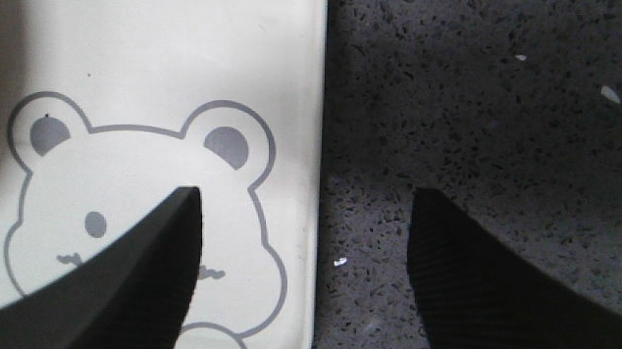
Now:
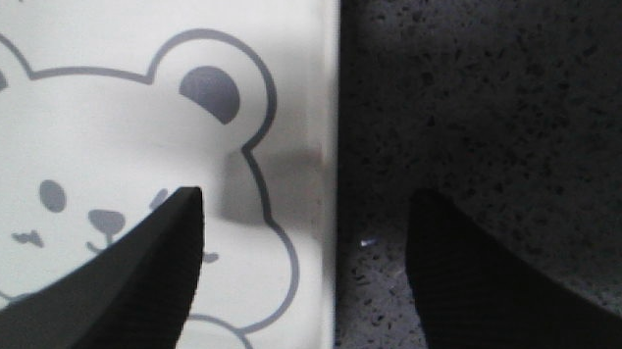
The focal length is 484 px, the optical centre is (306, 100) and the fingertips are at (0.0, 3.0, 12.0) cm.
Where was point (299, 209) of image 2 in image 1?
[289, 235]
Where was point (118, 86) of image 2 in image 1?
[156, 140]
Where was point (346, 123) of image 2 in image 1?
[326, 171]
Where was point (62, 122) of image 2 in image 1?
[110, 166]
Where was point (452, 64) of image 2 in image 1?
[400, 130]
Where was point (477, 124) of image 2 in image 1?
[417, 174]
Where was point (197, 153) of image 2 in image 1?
[213, 191]
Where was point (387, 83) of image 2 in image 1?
[354, 143]
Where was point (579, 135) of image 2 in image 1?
[486, 184]
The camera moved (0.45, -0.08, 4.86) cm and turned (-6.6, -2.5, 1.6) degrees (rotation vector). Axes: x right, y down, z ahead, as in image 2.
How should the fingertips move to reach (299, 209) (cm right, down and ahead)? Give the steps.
Match in image 1: (289, 235)
Lens distortion: small
Corrected for the turn = (289, 235) rotated by (6.6, 2.5, -1.6) degrees = (313, 177)
Disparity in y = 177 - 209 = -32 px
Pixels from centre = 177 - 100 = 77 px
Depth = (focal length * move down - pixels from centre * move ahead) / disparity = (484 * (-0.08) - 77 * 4.86) / (-32) = (-38.72 - 374.22) / (-32) = -412.94 / (-32) = 12.9 cm
Right of the camera = (x - centre x) * depth / focal length = (299 - 306) * 12.9 / 484 = -0.2 cm
Down from the camera = (y - centre y) * depth / focal length = (209 - 100) * 12.9 / 484 = 2.9 cm
From the fingertips = (right, down, depth) - fingertips = (-0.2, 2.9, 12.9) - (0.0, 3.0, 12.0) = (-0.2, -0.1, 0.9) cm
Between the fingers? maybe
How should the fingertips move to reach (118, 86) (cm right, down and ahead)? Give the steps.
Match in image 1: (156, 140)
Lens distortion: small
Corrected for the turn = (156, 140) rotated by (6.6, 2.5, -1.6) degrees = (180, 88)
Disparity in x = 180 - 118 = 62 px
Pixels from centre = 180 - 306 = -126 px
Depth = (focal length * move right - pixels from centre * move ahead) / disparity = (484 * 0.45 - (-126) * 4.86) / 62 = (217.8 - (-612.36)) / 62 = 830.16 / 62 = 13.4 cm
Right of the camera = (x - centre x) * depth / focal length = (118 - 306) * 13.4 / 484 = -5.2 cm
Down from the camera = (y - centre y) * depth / focal length = (86 - 100) * 13.4 / 484 = -0.4 cm
From the fingertips = (right, down, depth) - fingertips = (-5.2, -0.4, 13.4) - (0.0, 3.0, 12.0) = (-5.2, -3.4, 1.4) cm
Between the fingers? no
